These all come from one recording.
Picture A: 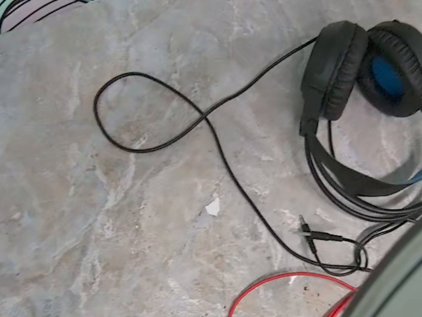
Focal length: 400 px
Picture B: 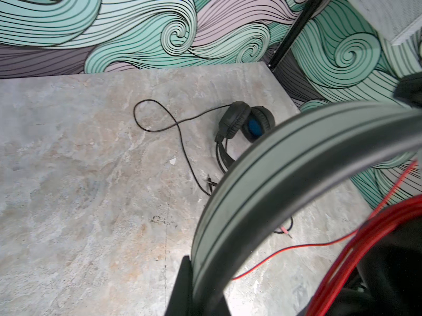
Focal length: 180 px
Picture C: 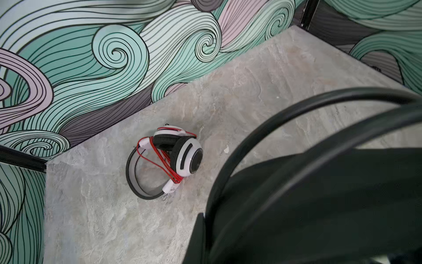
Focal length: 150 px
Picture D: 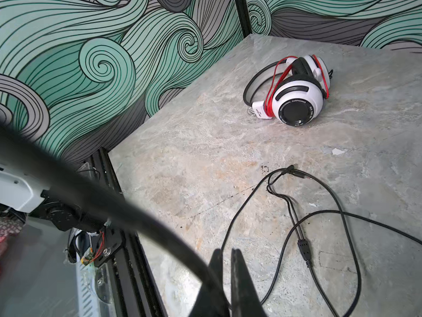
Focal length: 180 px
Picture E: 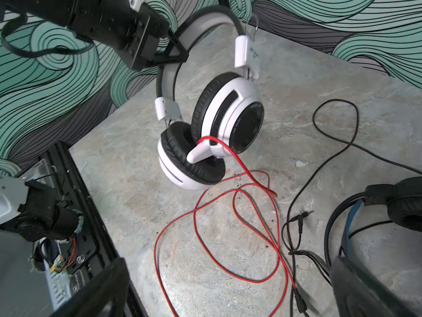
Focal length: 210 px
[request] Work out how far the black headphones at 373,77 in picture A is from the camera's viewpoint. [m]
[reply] 0.493 meters
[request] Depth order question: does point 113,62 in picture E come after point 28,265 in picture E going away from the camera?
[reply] yes
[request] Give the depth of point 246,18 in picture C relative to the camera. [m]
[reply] 0.549 meters
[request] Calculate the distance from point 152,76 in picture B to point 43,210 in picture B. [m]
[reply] 0.429 meters
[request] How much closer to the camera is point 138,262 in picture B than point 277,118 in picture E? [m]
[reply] 0.179 meters
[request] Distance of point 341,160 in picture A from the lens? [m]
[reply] 0.472 meters
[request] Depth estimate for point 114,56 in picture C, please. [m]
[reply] 0.434 meters
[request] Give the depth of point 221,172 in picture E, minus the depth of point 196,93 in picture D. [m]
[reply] -0.379 meters
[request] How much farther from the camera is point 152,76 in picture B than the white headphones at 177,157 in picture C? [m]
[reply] 0.192 meters
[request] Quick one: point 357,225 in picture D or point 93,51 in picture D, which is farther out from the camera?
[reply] point 93,51 in picture D
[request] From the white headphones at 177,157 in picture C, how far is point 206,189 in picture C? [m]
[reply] 0.123 meters
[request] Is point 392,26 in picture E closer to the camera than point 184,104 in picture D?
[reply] yes
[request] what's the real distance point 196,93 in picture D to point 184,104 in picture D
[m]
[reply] 0.059 meters
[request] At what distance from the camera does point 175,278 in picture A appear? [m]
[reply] 0.403 meters
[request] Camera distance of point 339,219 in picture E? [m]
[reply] 0.360 meters
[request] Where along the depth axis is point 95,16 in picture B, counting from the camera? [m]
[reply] 0.407 meters
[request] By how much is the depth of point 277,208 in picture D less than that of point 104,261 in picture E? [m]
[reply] 0.165 meters
